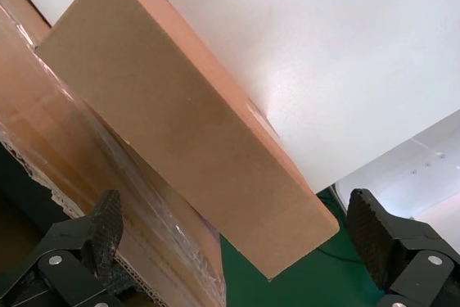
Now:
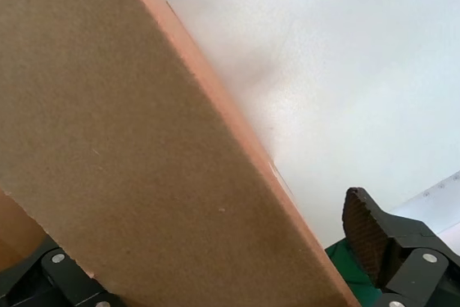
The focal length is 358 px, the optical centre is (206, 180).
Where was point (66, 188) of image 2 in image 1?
[112, 90]
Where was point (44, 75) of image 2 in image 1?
[106, 31]
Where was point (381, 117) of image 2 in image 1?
[346, 88]
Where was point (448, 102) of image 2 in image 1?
[402, 77]
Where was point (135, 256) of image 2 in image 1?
[146, 131]
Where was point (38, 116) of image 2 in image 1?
[101, 52]
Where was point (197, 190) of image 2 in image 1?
[177, 91]
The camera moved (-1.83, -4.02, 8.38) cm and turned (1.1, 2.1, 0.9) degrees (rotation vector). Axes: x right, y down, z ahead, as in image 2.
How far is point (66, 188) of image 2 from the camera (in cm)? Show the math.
Same point in image 1: (112, 90)
Lens distortion: small
With the camera's turn undone = (112, 90) rotated by (-1.1, -2.1, -0.9) degrees = (97, 98)
Disparity in y = 98 − 188 = -90 px
Pixels from centre = 98 − 180 = -82 px
Depth = (focal length × move down − pixels from centre × move ahead) ÷ disparity = (358 × (-4.02) − (-82) × 8.38) ÷ (-90) = (-1439.16 − (-687.16)) ÷ (-90) = -752 ÷ (-90) = 8.4 cm
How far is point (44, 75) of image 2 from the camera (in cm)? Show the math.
Same point in image 1: (106, 31)
Lens distortion: small
With the camera's turn undone = (106, 31) rotated by (-1.1, -2.1, -0.9) degrees = (90, 39)
Disparity in x = 90 − 44 = 46 px
Pixels from centre = 90 − 206 = -116 px
Depth = (focal length × move right − pixels from centre × move ahead) ÷ disparity = (358 × (-1.83) − (-116) × 8.38) ÷ 46 = (-655.14 − (-972.08)) ÷ 46 = 316.94 ÷ 46 = 6.9 cm
